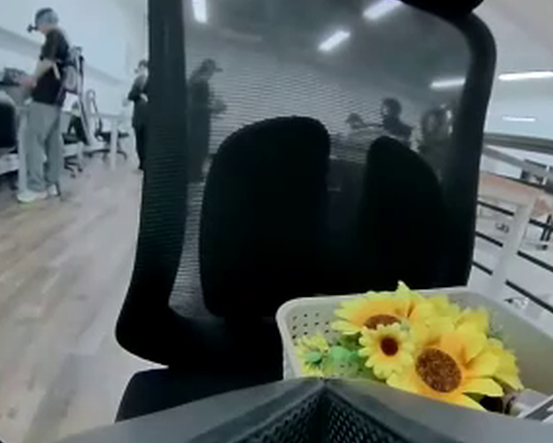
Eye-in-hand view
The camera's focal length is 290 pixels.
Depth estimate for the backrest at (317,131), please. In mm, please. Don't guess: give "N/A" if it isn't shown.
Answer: Approximately 311 mm
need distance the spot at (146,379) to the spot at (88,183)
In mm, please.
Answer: Approximately 3171 mm
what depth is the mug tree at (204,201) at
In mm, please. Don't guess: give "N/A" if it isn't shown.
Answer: N/A
